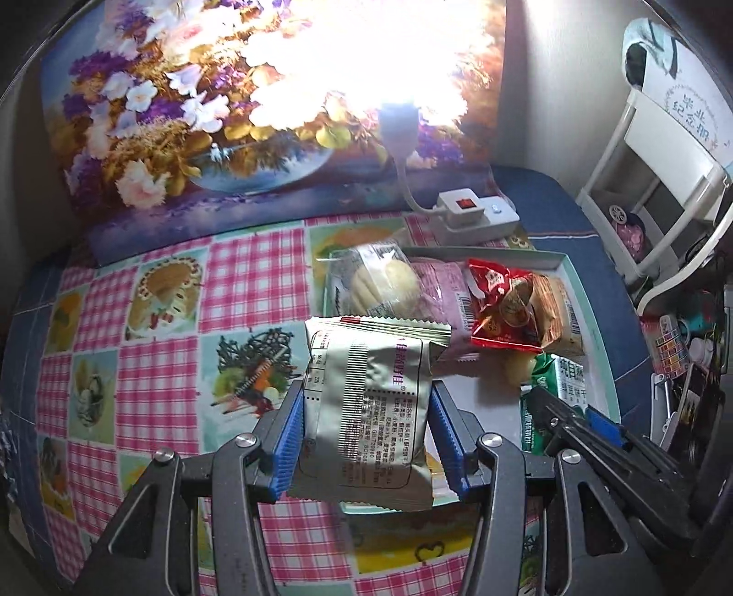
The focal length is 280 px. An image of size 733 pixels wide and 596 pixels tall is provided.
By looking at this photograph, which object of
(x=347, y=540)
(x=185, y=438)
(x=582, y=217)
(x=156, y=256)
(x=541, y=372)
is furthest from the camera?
(x=582, y=217)

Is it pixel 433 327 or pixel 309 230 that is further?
pixel 309 230

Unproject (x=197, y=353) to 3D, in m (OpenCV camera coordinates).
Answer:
(-0.171, 0.039, 0.247)

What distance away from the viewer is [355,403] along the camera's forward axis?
106 millimetres

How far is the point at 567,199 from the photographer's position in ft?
1.286

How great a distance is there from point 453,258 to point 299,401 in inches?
9.30

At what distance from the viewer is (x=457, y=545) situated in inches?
6.85

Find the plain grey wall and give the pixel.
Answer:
(549, 69)

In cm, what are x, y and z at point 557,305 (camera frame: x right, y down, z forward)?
(19.4, -0.9, 23.7)

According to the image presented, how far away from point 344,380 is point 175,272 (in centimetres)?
30.2

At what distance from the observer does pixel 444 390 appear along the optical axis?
0.355ft

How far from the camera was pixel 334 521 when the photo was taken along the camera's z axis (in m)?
0.186

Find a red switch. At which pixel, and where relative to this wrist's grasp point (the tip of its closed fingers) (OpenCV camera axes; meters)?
(466,204), offset (0.110, -0.155, 0.146)

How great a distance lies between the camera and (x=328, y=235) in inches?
12.53

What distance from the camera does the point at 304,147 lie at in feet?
0.856

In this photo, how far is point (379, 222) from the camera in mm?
331

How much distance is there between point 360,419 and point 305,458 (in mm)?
28

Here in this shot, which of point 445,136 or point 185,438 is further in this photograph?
point 445,136

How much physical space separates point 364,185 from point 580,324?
1.016 feet

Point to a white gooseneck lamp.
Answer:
(398, 124)
